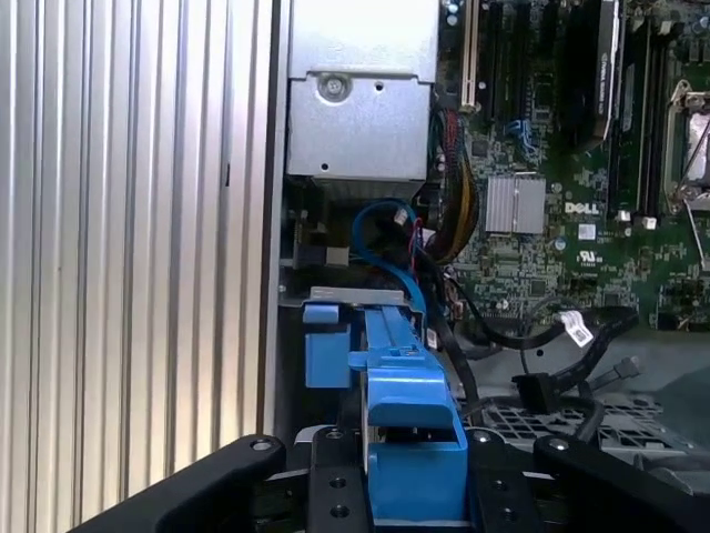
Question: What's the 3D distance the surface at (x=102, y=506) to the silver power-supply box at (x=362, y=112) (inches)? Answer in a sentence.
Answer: The distance from the surface at (x=102, y=506) to the silver power-supply box at (x=362, y=112) is 16 inches.

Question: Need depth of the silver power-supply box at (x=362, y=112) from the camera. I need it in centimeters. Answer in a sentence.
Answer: The camera sees the silver power-supply box at (x=362, y=112) at a depth of 20 centimeters.

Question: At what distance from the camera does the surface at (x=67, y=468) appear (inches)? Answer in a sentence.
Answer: From the viewpoint of this photo, the surface at (x=67, y=468) is 15 inches away.

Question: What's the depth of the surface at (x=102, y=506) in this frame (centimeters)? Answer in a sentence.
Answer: The depth of the surface at (x=102, y=506) is 38 centimeters.

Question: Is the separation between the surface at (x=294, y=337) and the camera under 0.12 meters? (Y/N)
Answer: N

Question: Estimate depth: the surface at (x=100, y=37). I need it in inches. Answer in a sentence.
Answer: Relative to the camera, the surface at (x=100, y=37) sits at a depth of 14 inches.

